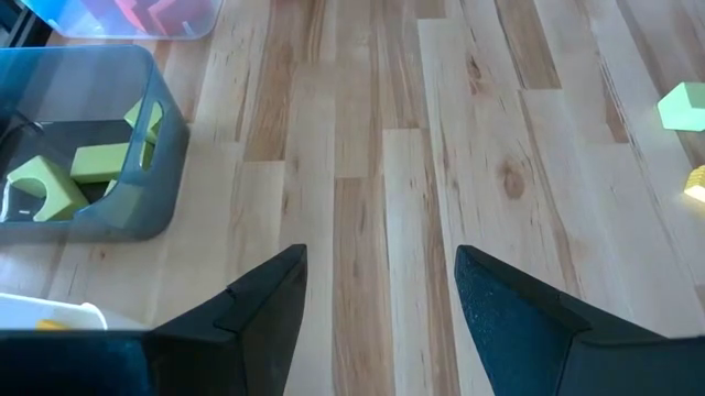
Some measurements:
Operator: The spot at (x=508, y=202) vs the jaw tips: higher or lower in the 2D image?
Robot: higher
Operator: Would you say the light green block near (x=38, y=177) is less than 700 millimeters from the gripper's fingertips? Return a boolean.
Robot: true
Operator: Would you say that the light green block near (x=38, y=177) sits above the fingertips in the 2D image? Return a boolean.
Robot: true
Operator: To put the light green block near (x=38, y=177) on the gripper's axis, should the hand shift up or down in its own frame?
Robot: down
